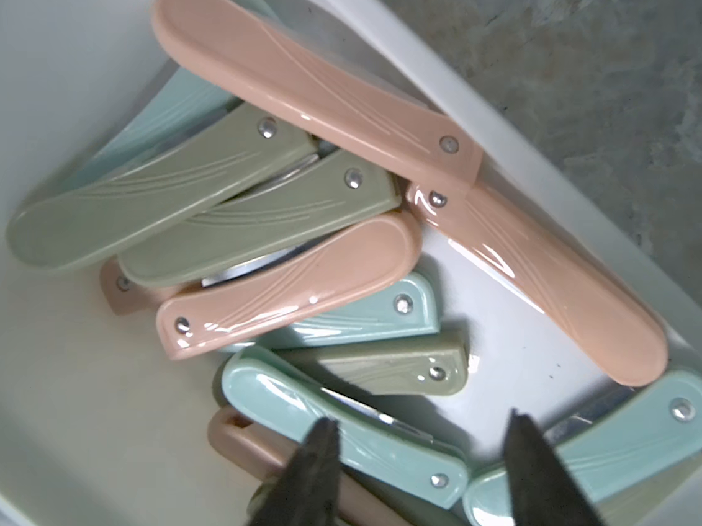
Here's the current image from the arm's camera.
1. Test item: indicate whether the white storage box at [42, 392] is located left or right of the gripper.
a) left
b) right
a) left
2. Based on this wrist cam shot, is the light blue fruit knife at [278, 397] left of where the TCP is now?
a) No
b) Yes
b) Yes
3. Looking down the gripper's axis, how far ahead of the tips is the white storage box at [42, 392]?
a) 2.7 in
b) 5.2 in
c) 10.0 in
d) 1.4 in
d) 1.4 in
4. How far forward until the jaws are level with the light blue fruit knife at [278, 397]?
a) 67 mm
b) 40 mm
b) 40 mm
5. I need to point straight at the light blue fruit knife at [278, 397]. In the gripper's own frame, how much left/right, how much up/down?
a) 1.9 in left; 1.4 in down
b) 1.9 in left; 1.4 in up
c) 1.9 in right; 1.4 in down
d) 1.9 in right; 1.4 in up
a) 1.9 in left; 1.4 in down
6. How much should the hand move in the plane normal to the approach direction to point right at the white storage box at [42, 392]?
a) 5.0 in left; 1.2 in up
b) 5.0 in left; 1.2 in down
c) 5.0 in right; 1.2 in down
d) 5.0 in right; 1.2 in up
b) 5.0 in left; 1.2 in down
